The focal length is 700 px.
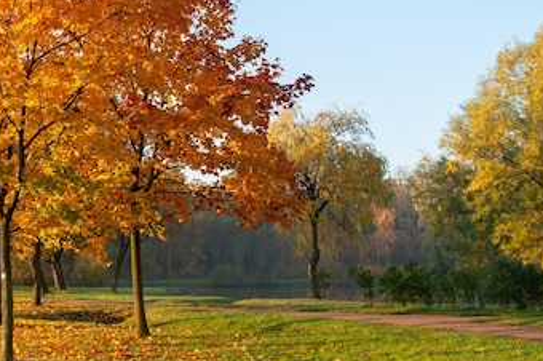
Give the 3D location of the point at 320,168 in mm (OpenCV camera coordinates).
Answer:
(2532, -671, 37945)

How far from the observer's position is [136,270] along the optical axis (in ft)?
59.8

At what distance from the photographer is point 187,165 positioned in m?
17.3

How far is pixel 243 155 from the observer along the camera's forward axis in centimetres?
1706

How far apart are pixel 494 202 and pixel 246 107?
22.6 metres

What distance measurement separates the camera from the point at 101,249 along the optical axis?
27.4 meters

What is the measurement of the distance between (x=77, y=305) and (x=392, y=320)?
1564 cm

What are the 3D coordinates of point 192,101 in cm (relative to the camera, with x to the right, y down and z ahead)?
(-184, -184, 1616)

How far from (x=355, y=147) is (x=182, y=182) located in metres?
21.5

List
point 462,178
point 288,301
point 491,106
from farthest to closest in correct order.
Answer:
point 462,178, point 491,106, point 288,301

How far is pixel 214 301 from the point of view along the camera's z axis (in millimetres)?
33295

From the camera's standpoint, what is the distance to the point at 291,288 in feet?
249

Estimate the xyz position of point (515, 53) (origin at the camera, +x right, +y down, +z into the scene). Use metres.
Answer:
(12.51, -6.65, 37.74)

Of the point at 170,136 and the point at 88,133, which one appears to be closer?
the point at 88,133

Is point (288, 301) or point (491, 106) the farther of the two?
point (491, 106)

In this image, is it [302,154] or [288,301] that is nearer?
[288,301]

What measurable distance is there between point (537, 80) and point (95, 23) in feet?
90.9

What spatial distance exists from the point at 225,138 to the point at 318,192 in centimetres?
2111

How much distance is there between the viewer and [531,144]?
111 feet

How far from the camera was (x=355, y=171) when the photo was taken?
3779 cm

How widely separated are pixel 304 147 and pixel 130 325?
1843cm

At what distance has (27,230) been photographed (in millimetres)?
23388

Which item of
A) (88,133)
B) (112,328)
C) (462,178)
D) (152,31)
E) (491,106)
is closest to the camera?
(88,133)
